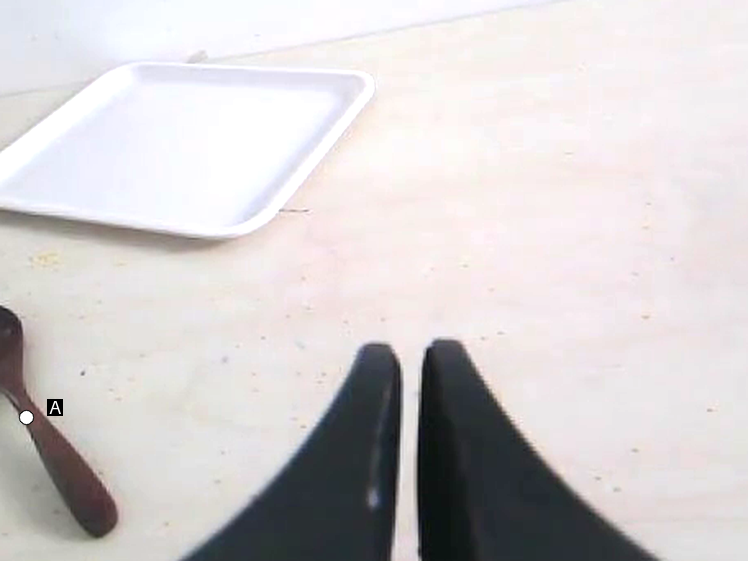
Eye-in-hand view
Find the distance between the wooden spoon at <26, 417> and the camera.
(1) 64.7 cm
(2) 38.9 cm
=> (2) 38.9 cm
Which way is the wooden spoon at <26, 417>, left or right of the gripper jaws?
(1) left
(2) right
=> (1) left
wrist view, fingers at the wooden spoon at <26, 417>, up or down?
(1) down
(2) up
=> (1) down
